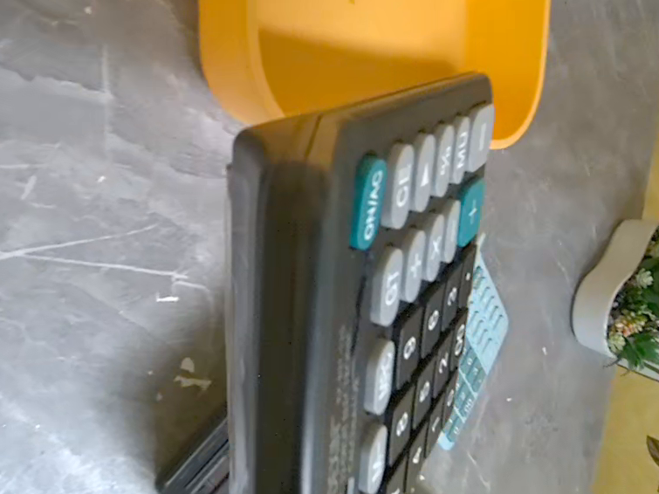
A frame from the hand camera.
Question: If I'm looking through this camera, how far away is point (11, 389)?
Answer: 26 centimetres

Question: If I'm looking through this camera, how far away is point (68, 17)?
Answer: 25 centimetres

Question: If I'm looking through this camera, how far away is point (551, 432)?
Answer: 65 centimetres

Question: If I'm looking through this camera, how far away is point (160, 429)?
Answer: 31 centimetres

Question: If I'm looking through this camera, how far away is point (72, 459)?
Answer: 28 centimetres

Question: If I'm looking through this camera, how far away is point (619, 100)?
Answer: 65 centimetres

